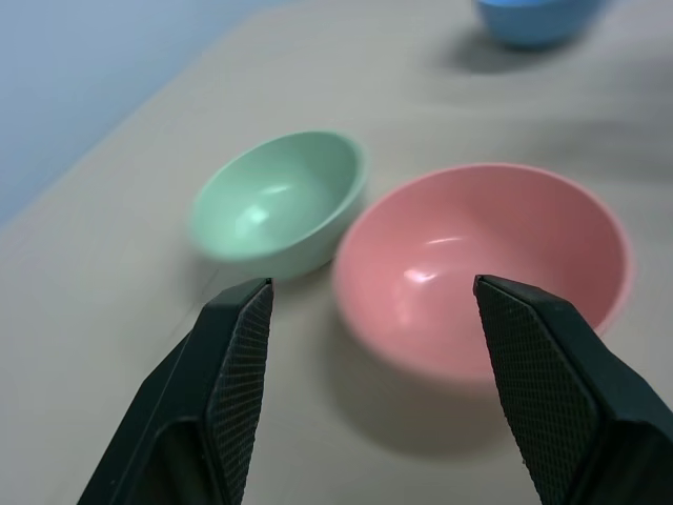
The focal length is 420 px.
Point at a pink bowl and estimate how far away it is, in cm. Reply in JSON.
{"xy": [422, 284], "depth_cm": 26.1}
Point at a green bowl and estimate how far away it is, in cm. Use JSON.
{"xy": [274, 213], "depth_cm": 34.6}
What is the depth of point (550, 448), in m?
0.07
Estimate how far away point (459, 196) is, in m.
0.26
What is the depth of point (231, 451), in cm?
6.7
